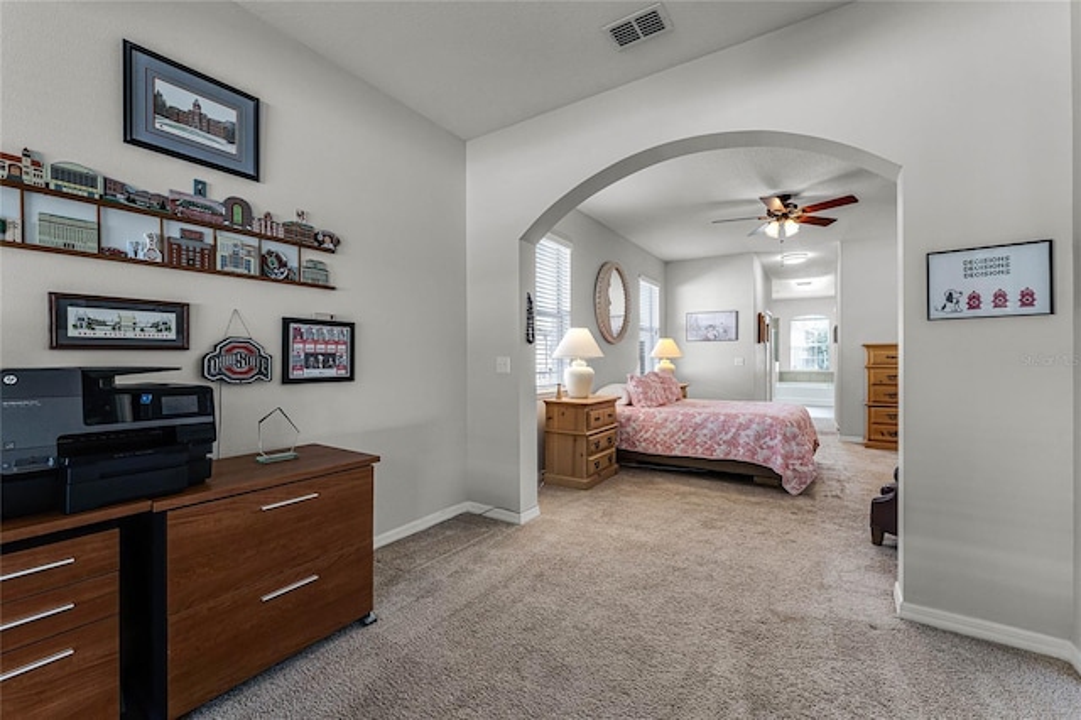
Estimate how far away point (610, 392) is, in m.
5.50
